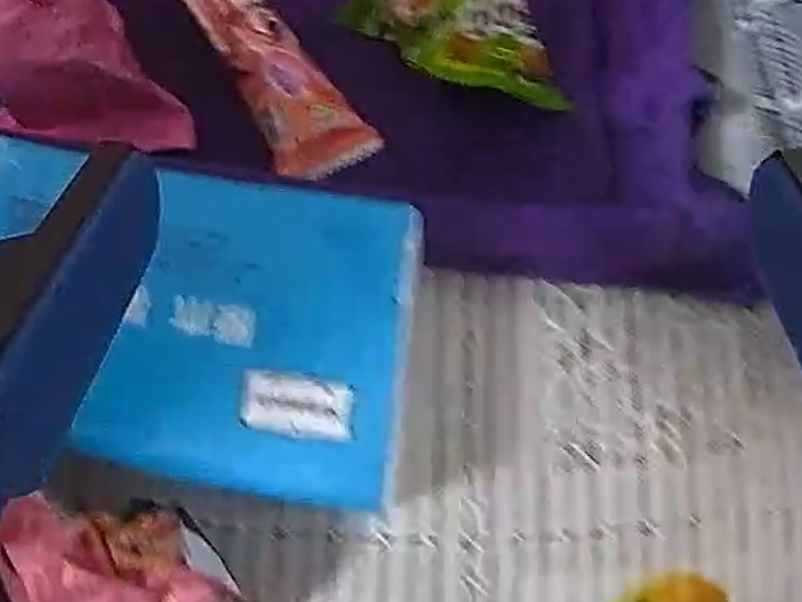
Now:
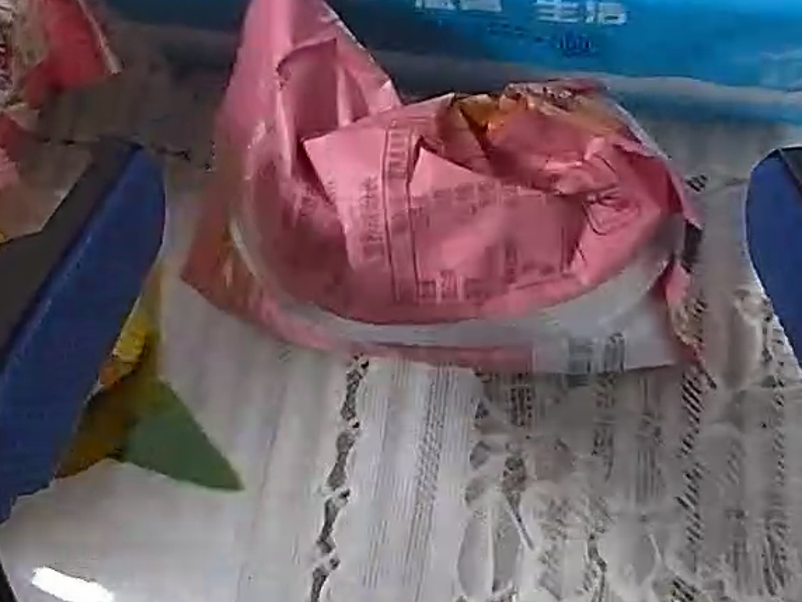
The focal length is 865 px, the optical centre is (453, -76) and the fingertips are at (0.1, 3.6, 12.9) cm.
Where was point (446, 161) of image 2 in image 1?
[79, 567]
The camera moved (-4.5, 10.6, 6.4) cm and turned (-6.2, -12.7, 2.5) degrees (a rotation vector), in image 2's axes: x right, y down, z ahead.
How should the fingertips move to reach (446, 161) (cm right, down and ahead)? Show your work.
In image 1: (79, 567)
Lens distortion: too large to triangulate
Estimated depth ≈ 11.5 cm
Right of the camera = (x - centre x) × depth / focal length = (446 - 453) × 11.5 / 865 = -0.1 cm
Down from the camera = (y - centre y) × depth / focal length = (161 - (-76)) × 11.5 / 865 = 3.2 cm
Offset = (right, down, depth) - fingertips = (-0.1, 3.2, 11.5) - (0.1, 3.6, 12.9) = (-0.2, -0.4, -1.4) cm
Between the fingers? yes
